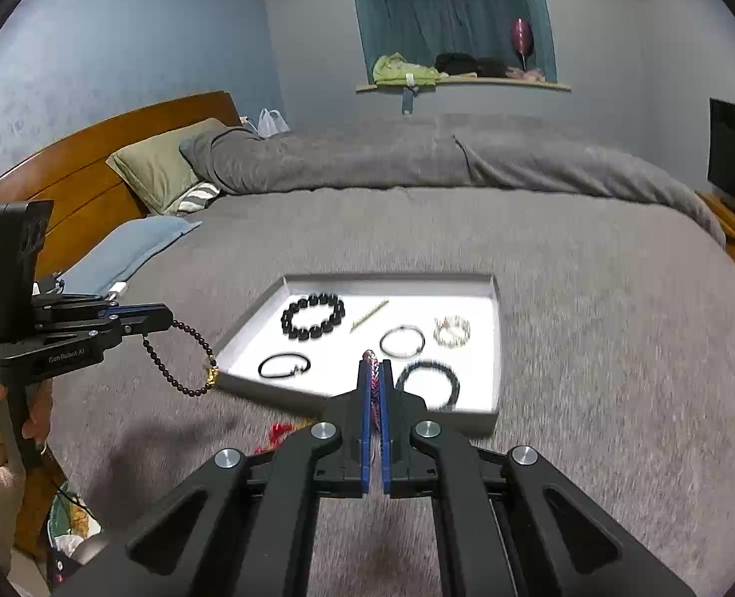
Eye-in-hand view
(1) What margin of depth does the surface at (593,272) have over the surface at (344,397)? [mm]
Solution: 255
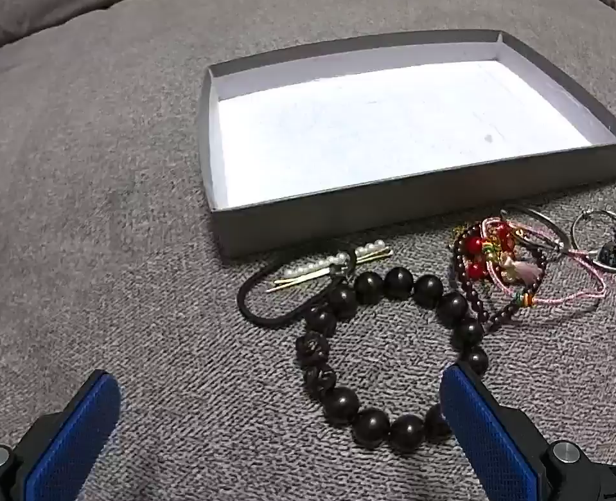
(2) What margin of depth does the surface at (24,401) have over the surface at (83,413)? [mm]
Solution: 69
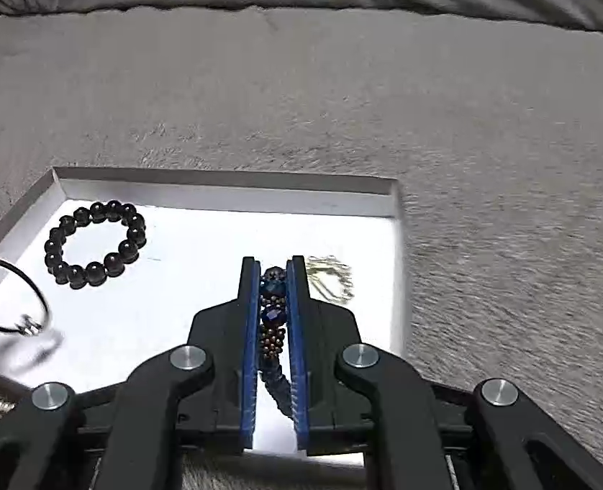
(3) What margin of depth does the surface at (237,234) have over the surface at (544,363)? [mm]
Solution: 94
